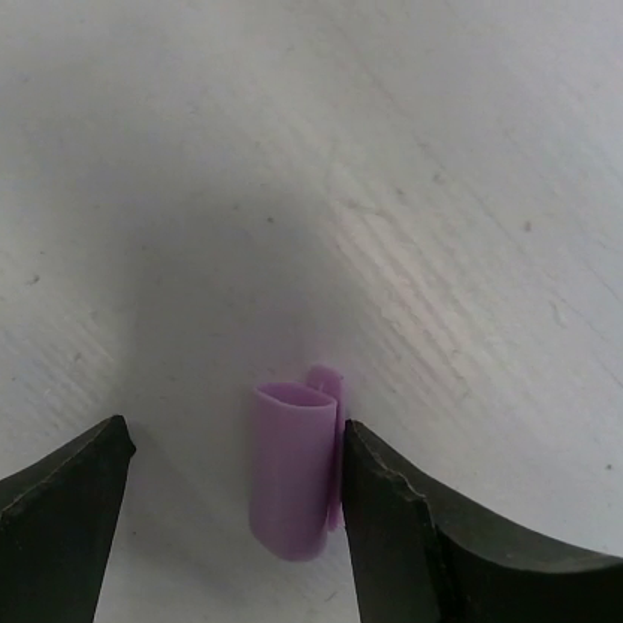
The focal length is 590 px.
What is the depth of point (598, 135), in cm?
13.5
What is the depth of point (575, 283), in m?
0.14
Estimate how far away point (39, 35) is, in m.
0.13
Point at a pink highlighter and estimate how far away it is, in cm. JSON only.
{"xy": [301, 417], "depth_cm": 13.8}
